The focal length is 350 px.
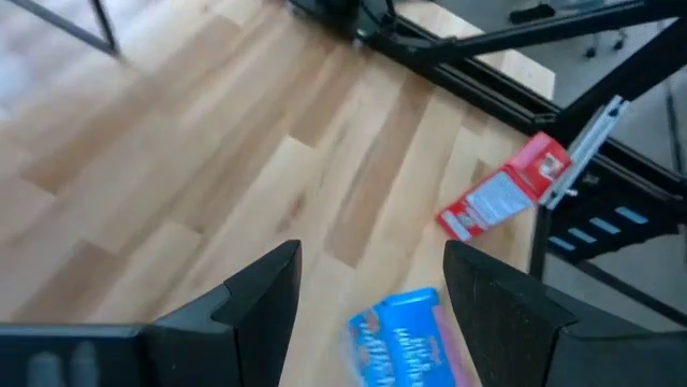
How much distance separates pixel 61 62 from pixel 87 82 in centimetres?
3.5

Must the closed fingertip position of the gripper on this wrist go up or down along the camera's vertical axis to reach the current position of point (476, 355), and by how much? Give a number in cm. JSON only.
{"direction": "down", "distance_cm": 2.1}

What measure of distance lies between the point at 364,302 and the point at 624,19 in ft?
1.29

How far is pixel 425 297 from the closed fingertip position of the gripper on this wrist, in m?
0.12

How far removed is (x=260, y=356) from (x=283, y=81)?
0.40m

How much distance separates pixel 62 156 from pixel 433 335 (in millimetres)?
349

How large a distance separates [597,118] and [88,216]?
563 mm

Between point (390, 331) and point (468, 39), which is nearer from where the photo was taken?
point (390, 331)

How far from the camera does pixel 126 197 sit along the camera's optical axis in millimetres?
314

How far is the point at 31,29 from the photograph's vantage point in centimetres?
36.2

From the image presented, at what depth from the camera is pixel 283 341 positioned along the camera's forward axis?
0.09 metres

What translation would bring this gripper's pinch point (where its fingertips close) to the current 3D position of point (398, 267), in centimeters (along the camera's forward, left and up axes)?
(24.9, -4.5, -5.4)

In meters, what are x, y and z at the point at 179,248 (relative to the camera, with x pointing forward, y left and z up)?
(0.307, 0.147, -0.047)

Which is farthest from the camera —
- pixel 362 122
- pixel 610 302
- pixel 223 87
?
pixel 610 302

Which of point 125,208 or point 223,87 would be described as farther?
point 223,87

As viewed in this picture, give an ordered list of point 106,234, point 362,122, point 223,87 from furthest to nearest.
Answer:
point 362,122 > point 223,87 > point 106,234

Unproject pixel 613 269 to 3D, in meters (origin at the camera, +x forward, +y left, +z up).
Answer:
(1.628, -1.268, -0.345)

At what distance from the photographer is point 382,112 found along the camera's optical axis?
45.0cm

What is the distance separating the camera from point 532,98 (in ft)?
1.71

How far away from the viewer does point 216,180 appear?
13.62 inches

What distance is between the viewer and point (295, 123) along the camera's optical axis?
403 millimetres

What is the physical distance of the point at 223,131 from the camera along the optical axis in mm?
372

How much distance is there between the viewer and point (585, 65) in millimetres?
2273

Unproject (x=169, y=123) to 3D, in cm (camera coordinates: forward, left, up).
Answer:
(35.9, 18.3, 7.6)

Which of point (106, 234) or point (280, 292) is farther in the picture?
point (106, 234)

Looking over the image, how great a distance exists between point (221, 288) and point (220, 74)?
0.39 meters

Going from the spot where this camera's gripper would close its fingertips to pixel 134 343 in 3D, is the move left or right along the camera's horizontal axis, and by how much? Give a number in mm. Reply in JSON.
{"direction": "left", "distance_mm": 31}
